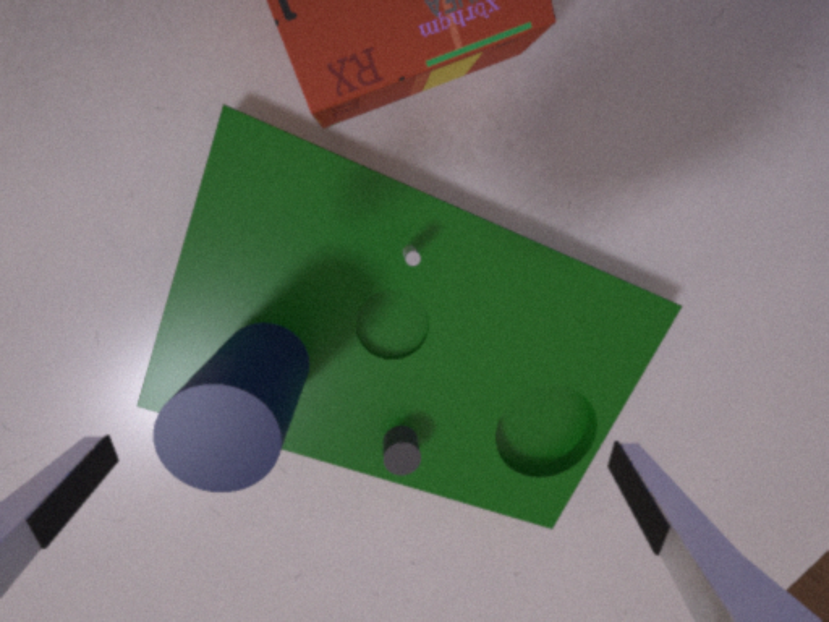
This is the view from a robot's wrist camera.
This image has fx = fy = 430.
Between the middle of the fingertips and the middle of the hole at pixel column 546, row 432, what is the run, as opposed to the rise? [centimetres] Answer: 11 cm.
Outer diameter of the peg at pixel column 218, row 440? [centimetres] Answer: 4 cm.
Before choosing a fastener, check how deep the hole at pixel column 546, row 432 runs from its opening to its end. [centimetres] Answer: 1 cm.
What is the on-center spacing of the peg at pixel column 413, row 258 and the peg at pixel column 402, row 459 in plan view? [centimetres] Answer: 9 cm.
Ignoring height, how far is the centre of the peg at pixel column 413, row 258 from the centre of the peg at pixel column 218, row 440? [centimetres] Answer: 8 cm.
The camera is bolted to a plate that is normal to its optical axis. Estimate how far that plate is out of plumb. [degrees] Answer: 73°.
